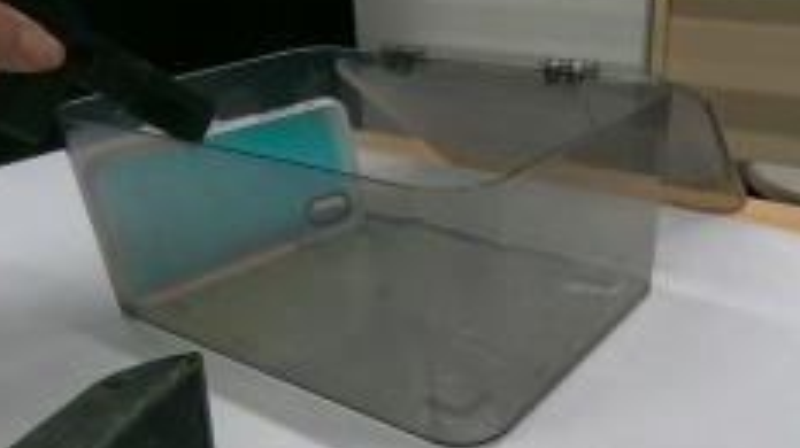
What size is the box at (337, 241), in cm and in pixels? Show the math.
Real size ≈ 24.9 cm
Opposite edges: (94, 226), (648, 262)
Apparent size = √((648 − 94)² + (262 − 226)²) = 555 px
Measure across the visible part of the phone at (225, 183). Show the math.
Real size ≈ 4.7 cm
Opposite edges: (210, 136), (251, 260)
Apparent size = √((251 − 210)² + (260 − 136)²) = 131 px
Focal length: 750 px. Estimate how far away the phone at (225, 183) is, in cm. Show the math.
Depth = focal length × real size ÷ apparent size = 750 × 4.7 ÷ 131 = 26.9 cm
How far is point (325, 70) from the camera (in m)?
0.435
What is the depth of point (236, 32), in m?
1.539
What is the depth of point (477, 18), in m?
1.603
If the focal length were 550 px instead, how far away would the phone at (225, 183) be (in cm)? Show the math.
Depth = focal length × real size ÷ apparent size = 550 × 4.7 ÷ 131 = 19.7 cm
